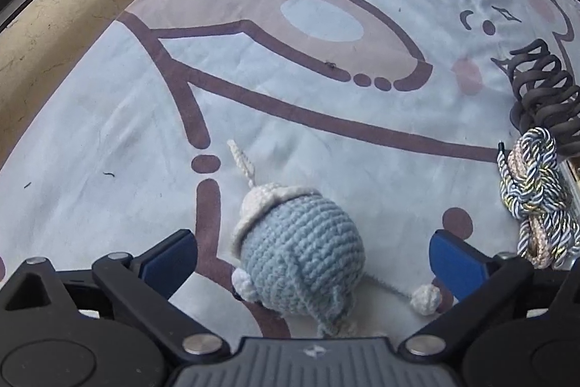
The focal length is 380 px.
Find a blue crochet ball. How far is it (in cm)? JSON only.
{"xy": [300, 253], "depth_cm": 13.2}
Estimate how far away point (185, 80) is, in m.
0.223
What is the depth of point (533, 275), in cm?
8.4
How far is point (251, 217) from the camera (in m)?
0.145
